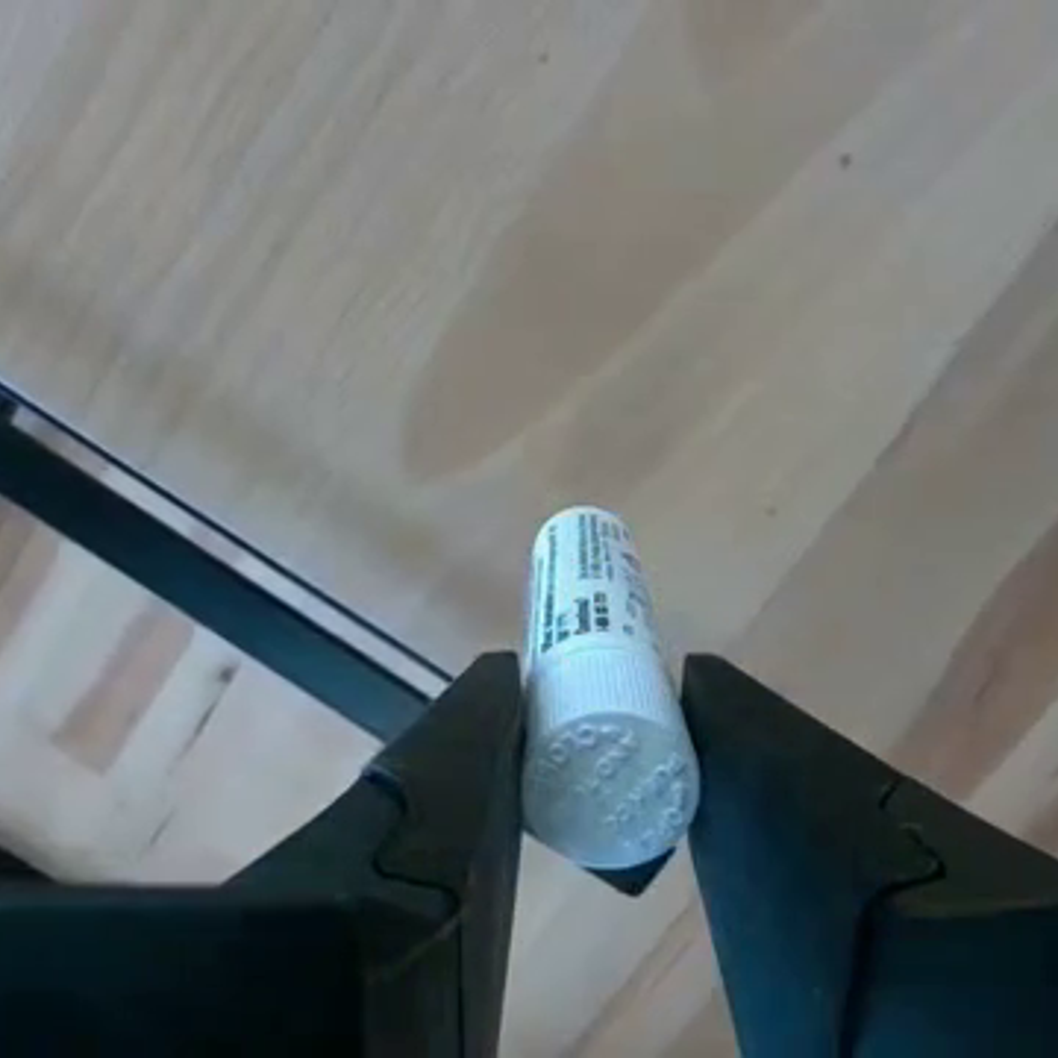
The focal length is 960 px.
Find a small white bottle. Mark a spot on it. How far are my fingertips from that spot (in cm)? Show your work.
Where the fingertips would meet: pixel (617, 703), depth ≈ 11.0 cm
Small white bottle: pixel (612, 768), depth ≈ 8.9 cm
Forward = object depth - fingertip depth = 8.9 - 11.0 = -2.1 cm
Right of the fingertips ≈ -0.2 cm
Down from the fingertips ≈ 0.3 cm
Total distance = √(forward² + right² + down²) = √((-2.1)² + (-0.2)² + 0.3²) = 2.1 cm
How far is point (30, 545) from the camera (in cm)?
34.5
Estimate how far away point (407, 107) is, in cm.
16.5
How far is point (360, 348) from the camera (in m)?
0.175
